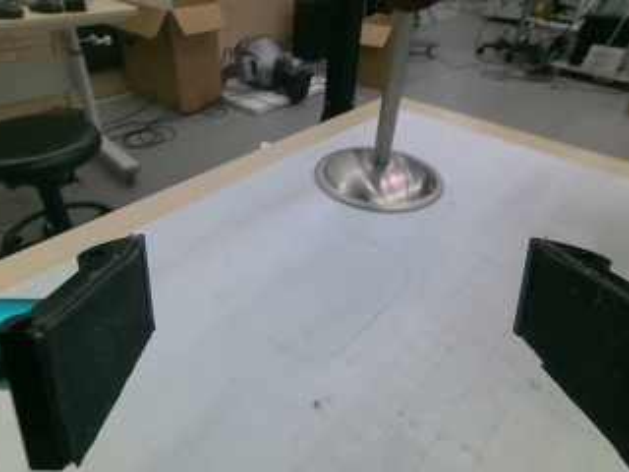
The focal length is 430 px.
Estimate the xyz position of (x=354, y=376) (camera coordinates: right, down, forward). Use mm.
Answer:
(26, 93, 285)

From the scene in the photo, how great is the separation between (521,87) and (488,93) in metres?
0.31

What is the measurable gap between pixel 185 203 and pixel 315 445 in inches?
11.81

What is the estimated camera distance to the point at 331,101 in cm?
151.7

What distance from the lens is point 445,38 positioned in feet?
13.16

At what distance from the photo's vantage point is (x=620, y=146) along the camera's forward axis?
7.145 feet

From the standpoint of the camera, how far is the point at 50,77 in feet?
5.28

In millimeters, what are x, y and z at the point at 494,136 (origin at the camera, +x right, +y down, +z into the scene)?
(271, -151, 660)

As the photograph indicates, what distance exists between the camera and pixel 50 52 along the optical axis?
1697 millimetres

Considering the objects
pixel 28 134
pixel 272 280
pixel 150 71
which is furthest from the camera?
pixel 150 71

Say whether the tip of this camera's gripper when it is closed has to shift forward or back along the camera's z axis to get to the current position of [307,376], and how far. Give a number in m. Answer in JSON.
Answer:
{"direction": "forward", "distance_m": 0.169}

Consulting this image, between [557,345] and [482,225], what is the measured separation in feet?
1.23

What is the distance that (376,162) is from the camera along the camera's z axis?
492mm

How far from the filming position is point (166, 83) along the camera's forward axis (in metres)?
2.18

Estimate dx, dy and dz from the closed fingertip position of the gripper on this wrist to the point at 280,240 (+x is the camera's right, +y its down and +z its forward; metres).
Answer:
(-0.037, -0.002, 0.287)

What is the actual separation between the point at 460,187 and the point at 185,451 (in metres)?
0.40

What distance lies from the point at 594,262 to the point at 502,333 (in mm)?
260

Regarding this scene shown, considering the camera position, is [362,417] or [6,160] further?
[6,160]

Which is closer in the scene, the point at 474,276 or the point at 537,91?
the point at 474,276

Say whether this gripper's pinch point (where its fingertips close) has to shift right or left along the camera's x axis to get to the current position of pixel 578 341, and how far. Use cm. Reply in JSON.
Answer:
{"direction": "right", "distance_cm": 4.6}

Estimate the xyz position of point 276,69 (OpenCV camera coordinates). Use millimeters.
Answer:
(-221, -945, 2405)

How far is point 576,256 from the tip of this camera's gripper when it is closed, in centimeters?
5.5

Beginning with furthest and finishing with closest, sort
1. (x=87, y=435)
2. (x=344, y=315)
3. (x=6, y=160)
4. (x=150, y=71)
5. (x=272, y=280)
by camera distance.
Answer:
(x=150, y=71), (x=6, y=160), (x=272, y=280), (x=344, y=315), (x=87, y=435)

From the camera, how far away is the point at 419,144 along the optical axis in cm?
59.3

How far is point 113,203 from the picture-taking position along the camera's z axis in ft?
4.98

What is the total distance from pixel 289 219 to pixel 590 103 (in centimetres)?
295.5
